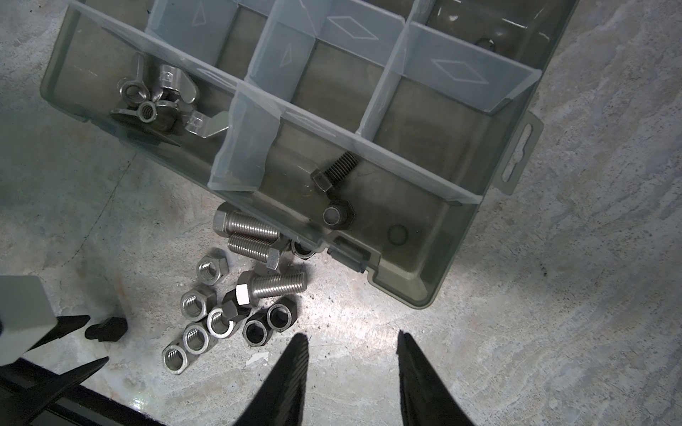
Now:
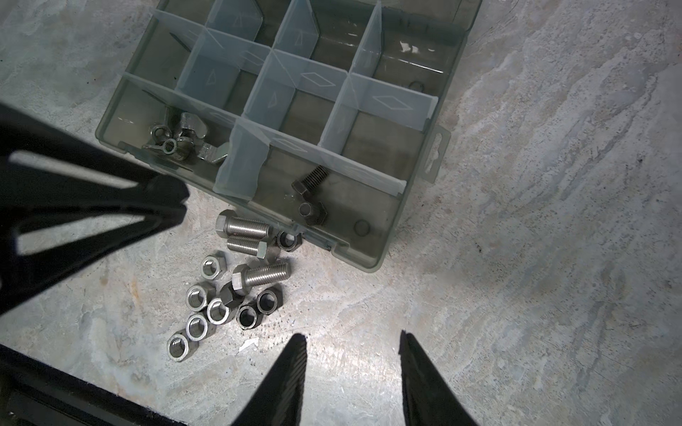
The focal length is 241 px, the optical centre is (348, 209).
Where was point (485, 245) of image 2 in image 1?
[552, 268]
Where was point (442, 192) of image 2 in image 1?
[505, 197]
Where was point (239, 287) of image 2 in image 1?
[245, 300]
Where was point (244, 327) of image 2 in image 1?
[252, 343]
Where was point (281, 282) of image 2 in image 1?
[296, 294]
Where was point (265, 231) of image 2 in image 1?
[276, 233]
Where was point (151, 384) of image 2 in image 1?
[148, 391]
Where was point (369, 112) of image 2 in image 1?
[418, 81]
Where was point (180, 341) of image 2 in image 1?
[177, 352]
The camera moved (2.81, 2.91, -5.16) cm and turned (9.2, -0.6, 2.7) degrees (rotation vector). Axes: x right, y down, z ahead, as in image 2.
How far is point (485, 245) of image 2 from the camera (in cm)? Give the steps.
In image 1: (552, 268)
Lens distortion: small
With the camera's turn undone = (552, 268) rotated by (-9.2, 0.6, -2.7) degrees = (571, 301)
Disparity in x = 571 - 485 = 86 px
Pixels from centre = 571 - 348 = 223 px
Depth = (focal length * move right - pixels from centre * move ahead) / disparity = (241 * 2.81 - 223 * (-5.16)) / 86 = (677.21 - (-1150.68)) / 86 = 1827.89 / 86 = 21.3 cm
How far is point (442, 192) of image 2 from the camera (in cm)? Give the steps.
In image 1: (505, 197)
Lens distortion: small
With the camera's turn undone = (505, 197) rotated by (-9.2, 0.6, -2.7) degrees = (509, 228)
Disparity in x = 509 - 442 = 67 px
Pixels from centre = 509 - 348 = 161 px
Depth = (focal length * move right - pixels from centre * move ahead) / disparity = (241 * 2.81 - 161 * (-5.16)) / 67 = (677.21 - (-830.76)) / 67 = 1507.97 / 67 = 22.5 cm
